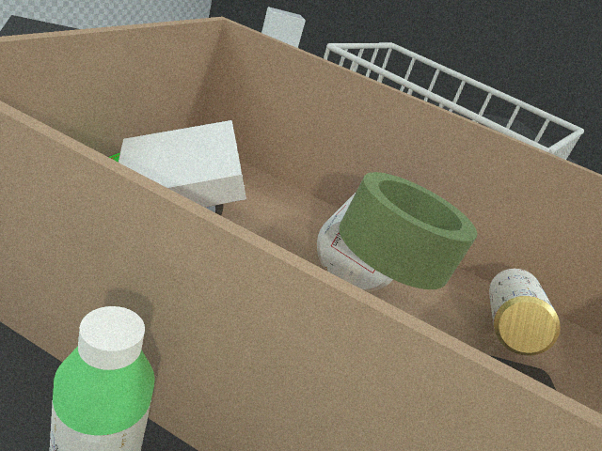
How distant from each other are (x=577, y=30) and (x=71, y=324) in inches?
112.49

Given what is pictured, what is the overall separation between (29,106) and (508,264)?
1.719 ft

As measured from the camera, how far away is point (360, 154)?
644 mm

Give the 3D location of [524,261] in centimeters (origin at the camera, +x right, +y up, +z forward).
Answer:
(25.8, -4.2, 61.1)

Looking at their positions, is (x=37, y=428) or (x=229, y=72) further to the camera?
(x=229, y=72)

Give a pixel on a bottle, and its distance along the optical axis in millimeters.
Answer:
(103, 386), 254 millimeters

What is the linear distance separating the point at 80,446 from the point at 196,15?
3.923 m

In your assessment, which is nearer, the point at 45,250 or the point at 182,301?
the point at 182,301

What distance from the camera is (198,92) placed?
674mm

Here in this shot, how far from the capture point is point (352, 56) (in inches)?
29.71

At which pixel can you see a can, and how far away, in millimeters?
[522, 313], 452 millimeters

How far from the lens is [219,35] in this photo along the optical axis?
25.85 inches

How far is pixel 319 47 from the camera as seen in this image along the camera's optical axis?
341.9 centimetres

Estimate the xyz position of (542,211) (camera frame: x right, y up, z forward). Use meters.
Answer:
(0.266, 0.015, 0.581)

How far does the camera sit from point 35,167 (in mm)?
311

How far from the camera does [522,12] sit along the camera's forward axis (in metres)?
2.682

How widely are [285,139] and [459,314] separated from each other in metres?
0.302

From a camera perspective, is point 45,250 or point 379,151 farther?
point 379,151

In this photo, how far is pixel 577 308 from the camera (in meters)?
0.606
